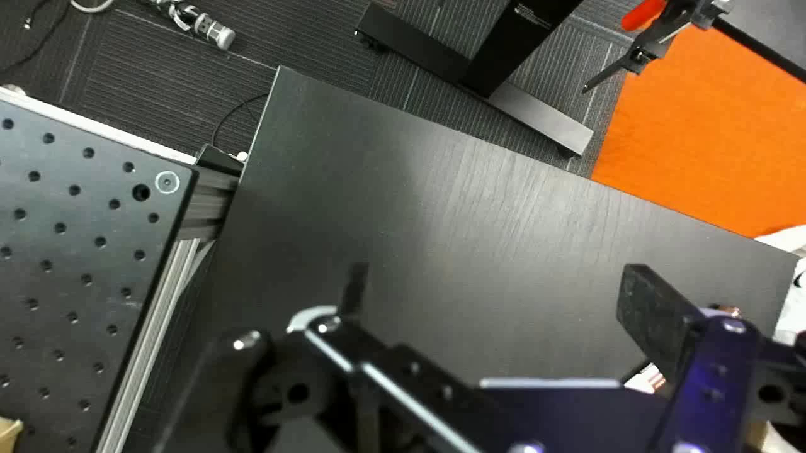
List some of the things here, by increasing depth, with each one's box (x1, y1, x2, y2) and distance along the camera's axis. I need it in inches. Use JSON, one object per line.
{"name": "black perforated metal board", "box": [0, 100, 196, 453], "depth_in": 12.0}
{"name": "orange mat", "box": [592, 27, 806, 237], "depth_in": 49.2}

